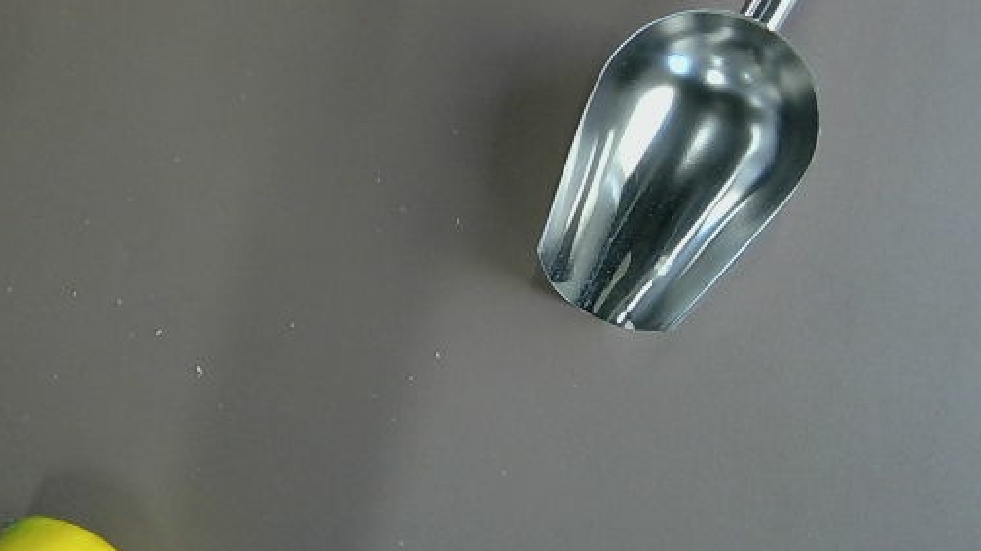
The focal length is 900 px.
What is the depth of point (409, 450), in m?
0.422
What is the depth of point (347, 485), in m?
0.421
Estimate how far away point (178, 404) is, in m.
0.429
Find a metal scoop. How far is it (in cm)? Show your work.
Pixel: (691, 148)
Edge pixels: (651, 24), (818, 120)
Span in the image = √((818 − 651)² + (120 − 24)²) = 193 px
Real span ≈ 8.2 cm
Distance = focal length × real span / span in the image = 900 × 8.2 / 193 = 38.2 cm
